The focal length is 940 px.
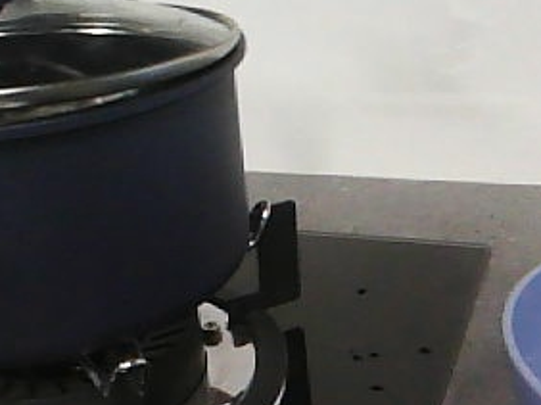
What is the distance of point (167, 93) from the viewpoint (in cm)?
29.5

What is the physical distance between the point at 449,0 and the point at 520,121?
86 millimetres

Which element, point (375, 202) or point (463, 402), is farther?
point (375, 202)

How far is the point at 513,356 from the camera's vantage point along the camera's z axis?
0.890 ft

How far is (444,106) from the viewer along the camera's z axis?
59.0cm

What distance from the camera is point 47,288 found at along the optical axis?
296 millimetres

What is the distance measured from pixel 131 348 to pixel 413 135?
33.5cm

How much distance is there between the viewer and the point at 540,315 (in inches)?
12.44

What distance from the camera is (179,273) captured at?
1.050ft

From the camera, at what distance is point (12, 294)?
0.967ft

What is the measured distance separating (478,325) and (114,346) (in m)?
0.192

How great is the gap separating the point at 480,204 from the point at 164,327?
28.7cm

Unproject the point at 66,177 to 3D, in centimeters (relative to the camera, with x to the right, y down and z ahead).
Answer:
(-6.1, -0.7, 28.5)

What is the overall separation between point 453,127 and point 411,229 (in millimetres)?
92

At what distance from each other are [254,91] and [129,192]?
1.102 ft

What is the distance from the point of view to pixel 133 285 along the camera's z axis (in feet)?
1.012

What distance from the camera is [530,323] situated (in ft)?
1.016

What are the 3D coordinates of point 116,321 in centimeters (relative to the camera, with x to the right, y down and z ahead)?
(-5.1, 3.9, 31.0)

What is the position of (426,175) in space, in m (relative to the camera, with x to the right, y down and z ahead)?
(0.102, -0.017, 0.611)
